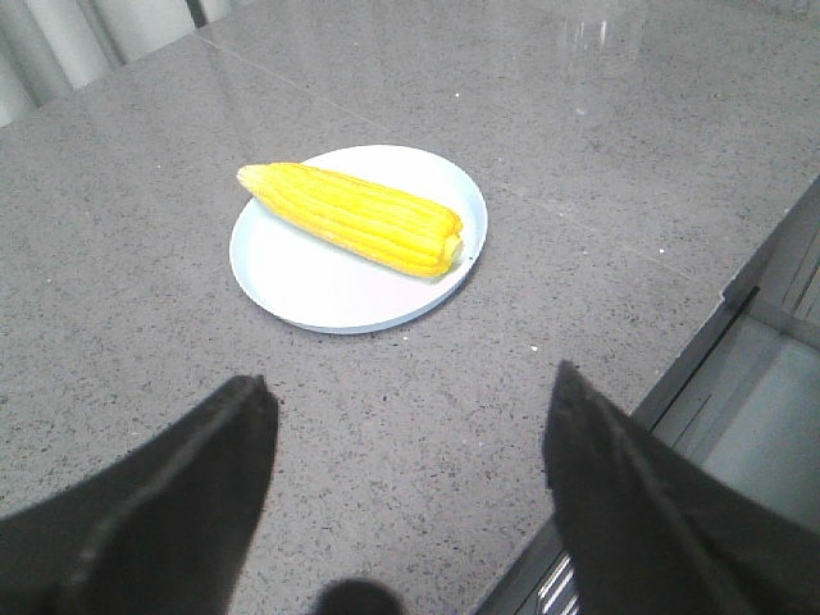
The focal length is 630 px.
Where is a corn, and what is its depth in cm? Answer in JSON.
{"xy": [391, 227], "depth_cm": 40.5}
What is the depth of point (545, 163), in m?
0.493
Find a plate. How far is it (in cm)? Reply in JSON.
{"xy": [314, 285], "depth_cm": 43.1}
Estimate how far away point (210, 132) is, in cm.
58.5
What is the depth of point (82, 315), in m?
0.444
